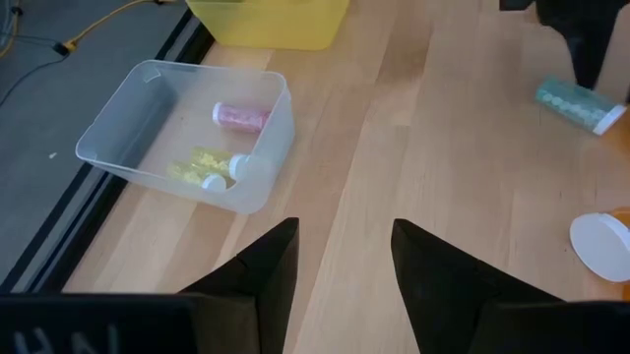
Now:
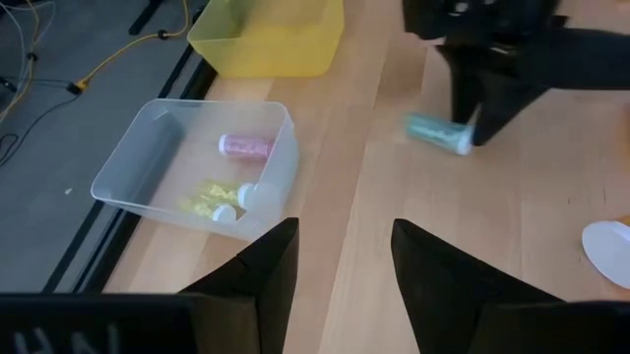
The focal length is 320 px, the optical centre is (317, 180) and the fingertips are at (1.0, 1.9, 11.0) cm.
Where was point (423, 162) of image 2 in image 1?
[419, 146]
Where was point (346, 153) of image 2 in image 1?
[343, 132]
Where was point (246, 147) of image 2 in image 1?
[240, 117]
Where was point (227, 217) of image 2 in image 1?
[217, 187]
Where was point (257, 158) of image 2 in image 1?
[251, 130]
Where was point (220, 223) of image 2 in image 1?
[209, 192]
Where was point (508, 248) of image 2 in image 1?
[496, 237]
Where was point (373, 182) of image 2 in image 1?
[368, 163]
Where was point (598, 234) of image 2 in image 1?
[588, 227]
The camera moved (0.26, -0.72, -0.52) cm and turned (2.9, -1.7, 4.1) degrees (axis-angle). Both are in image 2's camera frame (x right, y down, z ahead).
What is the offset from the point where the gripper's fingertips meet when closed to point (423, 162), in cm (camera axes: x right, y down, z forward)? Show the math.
Match in image 1: (419, 146)
Lens distortion: small
Corrected for the turn = (419, 146) rotated by (-2.9, 1.7, -4.1) degrees = (427, 154)
Shift in y = 154 - 162 = -8 px, too small to triangulate
Depth by eye ≈ 31.0 cm
Right of the camera = (x - centre x) · depth / focal length = (423 - 317) · 31.0 / 320 = 10.3 cm
Down from the camera = (y - centre y) · depth / focal length = (162 - 180) · 31.0 / 320 = -1.7 cm
From the fingertips = (right, down, depth) - fingertips = (10.3, -1.7, 31.0) - (1.0, 1.9, 11.0) = (9.3, -3.6, 20.0) cm
Would the fingertips close on that exact spot? no
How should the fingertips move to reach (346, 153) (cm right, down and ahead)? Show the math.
Match in image 1: (343, 132)
Lens distortion: small
Corrected for the turn = (343, 132) rotated by (-2.9, 1.7, -4.1) degrees = (349, 146)
Shift in y = 146 - 153 = -7 px, too small to triangulate
Depth by eye ≈ 33.8 cm
Right of the camera = (x - centre x) · depth / focal length = (346 - 317) · 33.8 / 320 = 3.1 cm
Down from the camera = (y - centre y) · depth / focal length = (153 - 180) · 33.8 / 320 = -2.9 cm
From the fingertips = (right, down, depth) - fingertips = (3.1, -2.9, 33.8) - (1.0, 1.9, 11.0) = (2.1, -4.8, 22.8) cm
Would the fingertips close on that exact spot? no
